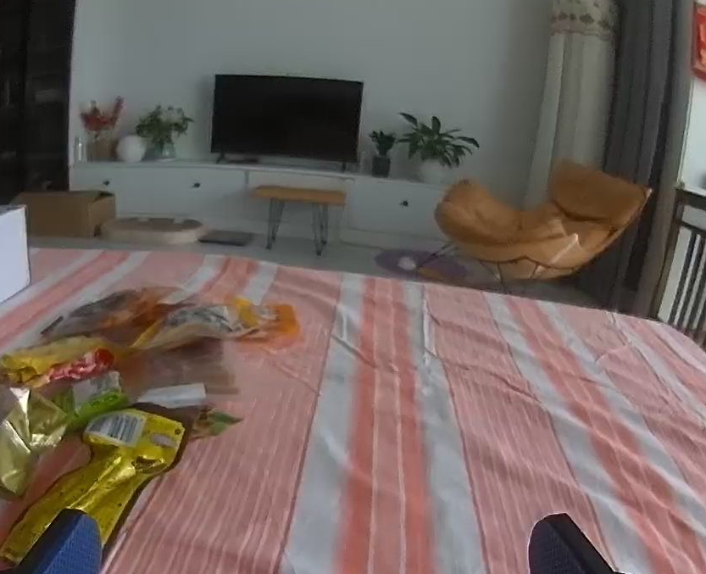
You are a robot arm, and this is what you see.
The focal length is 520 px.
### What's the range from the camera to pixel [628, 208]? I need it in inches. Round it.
~78 inches.

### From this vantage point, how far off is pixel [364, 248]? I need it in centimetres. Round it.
~288 centimetres.

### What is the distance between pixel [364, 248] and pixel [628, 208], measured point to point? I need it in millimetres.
~1427 millimetres.

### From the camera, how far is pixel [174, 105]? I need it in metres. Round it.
~2.95 metres.

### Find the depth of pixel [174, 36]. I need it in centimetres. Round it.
~282 centimetres.

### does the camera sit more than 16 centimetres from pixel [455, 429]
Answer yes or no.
Yes.

